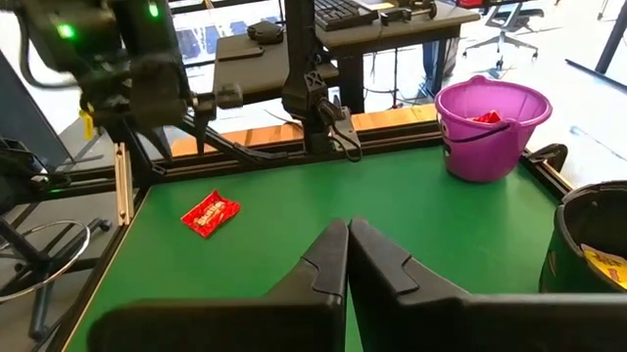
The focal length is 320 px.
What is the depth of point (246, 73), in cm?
95.0
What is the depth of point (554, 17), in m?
3.046
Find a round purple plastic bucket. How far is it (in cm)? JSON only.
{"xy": [484, 146], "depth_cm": 47.6}
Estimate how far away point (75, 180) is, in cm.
67.7
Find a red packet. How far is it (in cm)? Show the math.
Pixel: (217, 209)
Endpoints: (193, 229), (228, 199)
Apparent size = √((228 - 193)² + (229 - 199)²) = 46 px
Actual size ≈ 7.9 cm
Depth = focal length · actual size / apparent size = 320 · 7.9 / 46 = 55.0 cm
